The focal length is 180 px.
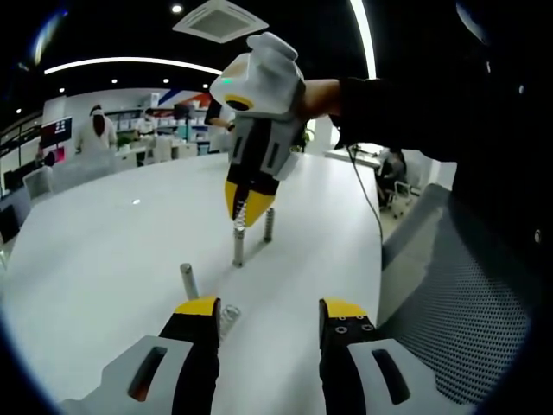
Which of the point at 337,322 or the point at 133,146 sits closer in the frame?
the point at 337,322

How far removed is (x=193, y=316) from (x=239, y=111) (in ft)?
0.631

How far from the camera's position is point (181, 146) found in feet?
8.252

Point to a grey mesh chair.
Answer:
[467, 285]

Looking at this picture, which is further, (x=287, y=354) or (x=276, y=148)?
(x=276, y=148)

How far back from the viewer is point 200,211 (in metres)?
0.395

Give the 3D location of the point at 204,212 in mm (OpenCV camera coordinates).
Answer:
(-161, -3, 393)

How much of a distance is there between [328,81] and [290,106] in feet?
0.289

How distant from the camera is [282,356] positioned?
0.131 m

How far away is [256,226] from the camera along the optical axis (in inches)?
14.15

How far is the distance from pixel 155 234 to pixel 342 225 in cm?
39.4

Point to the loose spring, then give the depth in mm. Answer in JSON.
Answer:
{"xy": [228, 318], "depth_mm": 165}

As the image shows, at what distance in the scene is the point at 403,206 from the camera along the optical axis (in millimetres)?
3247

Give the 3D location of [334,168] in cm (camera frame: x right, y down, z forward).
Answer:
(42.7, -32.7, 123.7)

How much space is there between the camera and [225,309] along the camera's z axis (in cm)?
17.6

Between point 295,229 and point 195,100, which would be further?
point 195,100

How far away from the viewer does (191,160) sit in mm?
1038

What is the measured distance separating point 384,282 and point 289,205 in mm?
298

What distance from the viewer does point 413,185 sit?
3.601 m
